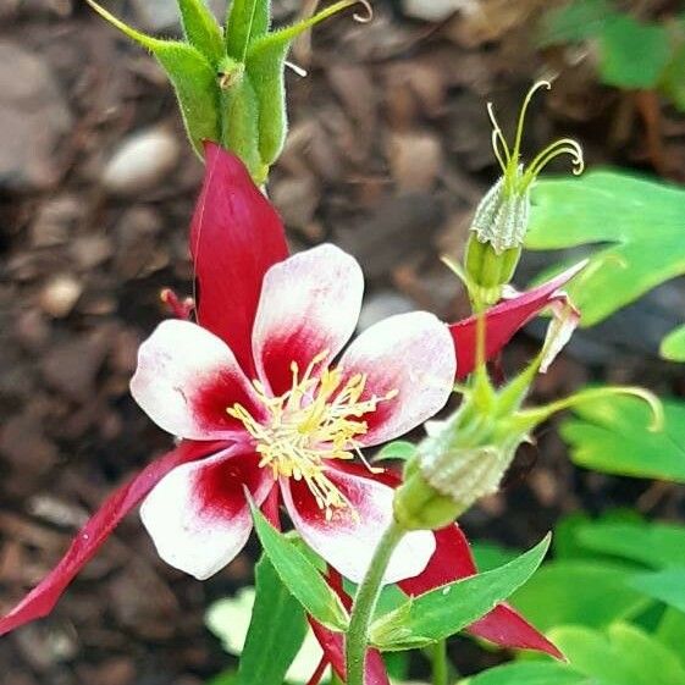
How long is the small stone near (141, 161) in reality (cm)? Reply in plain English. About 2.1 cm.
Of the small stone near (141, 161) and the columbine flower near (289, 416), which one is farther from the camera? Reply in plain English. Farther: the small stone
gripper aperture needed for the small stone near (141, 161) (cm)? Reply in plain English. Something like 1.3 cm.
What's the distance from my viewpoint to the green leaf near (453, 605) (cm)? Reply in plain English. Maybe 20.8 cm.
